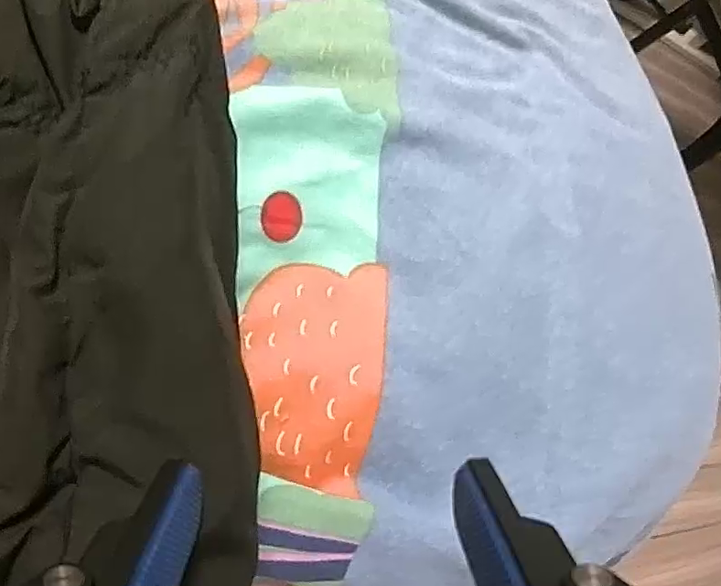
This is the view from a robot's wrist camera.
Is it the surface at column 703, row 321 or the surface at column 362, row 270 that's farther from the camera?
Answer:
surface at column 703, row 321
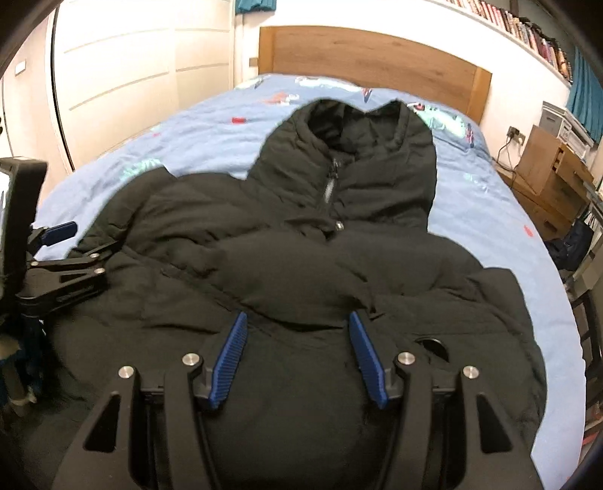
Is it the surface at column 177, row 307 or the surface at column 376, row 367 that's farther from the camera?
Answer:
surface at column 177, row 307
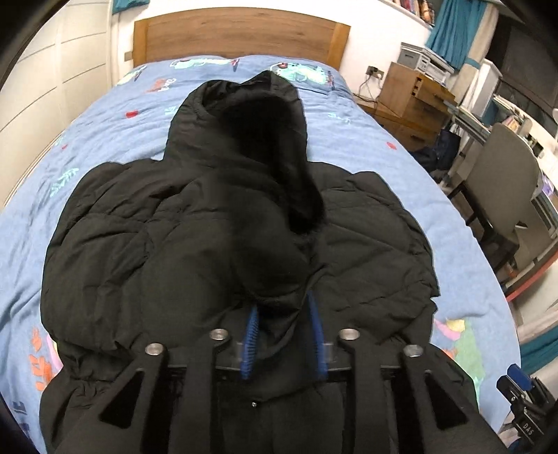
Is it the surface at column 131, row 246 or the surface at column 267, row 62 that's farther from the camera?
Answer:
surface at column 267, row 62
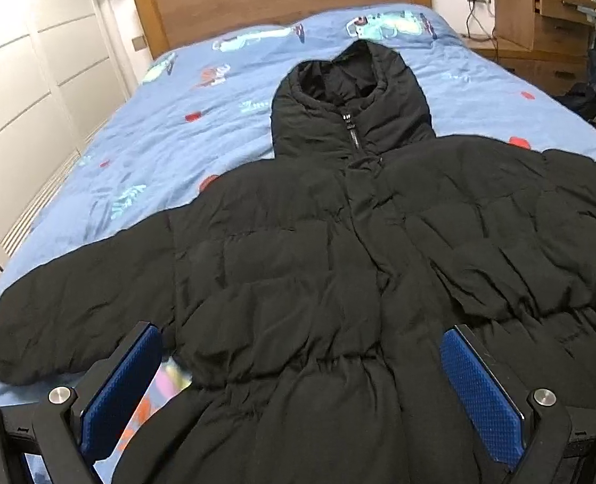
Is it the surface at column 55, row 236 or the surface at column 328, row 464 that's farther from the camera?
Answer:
surface at column 55, row 236
